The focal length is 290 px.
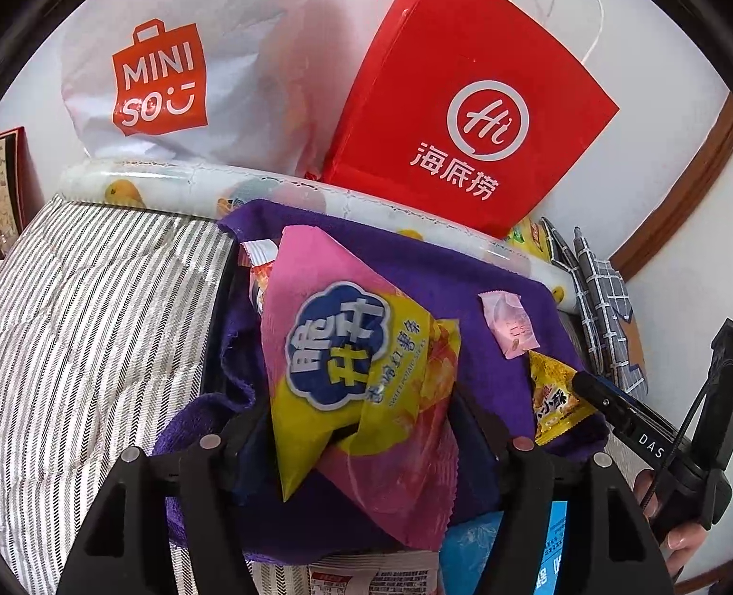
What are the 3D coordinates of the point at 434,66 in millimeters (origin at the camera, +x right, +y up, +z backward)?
(55, 191, -180)

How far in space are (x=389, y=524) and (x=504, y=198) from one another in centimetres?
31.3

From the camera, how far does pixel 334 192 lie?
0.22 metres

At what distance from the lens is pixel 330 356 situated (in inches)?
3.07

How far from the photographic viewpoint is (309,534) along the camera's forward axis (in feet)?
0.33

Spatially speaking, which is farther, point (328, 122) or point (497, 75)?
point (328, 122)

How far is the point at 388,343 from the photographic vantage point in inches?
3.15

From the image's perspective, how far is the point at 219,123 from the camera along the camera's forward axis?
0.17 m

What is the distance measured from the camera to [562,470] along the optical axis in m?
0.06

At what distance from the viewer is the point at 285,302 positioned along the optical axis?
83mm

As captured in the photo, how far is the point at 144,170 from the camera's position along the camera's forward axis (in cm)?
16.2

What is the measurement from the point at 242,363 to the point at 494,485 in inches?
4.76

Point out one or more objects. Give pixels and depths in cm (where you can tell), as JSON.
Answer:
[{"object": "pink candy packet", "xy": [510, 324], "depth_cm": 25.4}, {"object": "purple towel", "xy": [410, 257], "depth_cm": 25.0}, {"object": "white Miniso bag", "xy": [173, 81]}, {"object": "small yellow packet", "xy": [553, 404], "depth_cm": 19.8}, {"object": "blue packet", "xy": [472, 547], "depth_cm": 8.0}, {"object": "red paper bag", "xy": [467, 115], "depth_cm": 21.6}]

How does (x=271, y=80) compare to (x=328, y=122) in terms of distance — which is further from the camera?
(x=328, y=122)

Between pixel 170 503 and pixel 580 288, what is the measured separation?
0.50m

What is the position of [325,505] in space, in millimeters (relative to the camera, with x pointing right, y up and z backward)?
(-20, -99, -113)

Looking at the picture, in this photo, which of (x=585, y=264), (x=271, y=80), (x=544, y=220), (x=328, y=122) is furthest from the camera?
(x=544, y=220)

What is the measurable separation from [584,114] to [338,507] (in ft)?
1.23
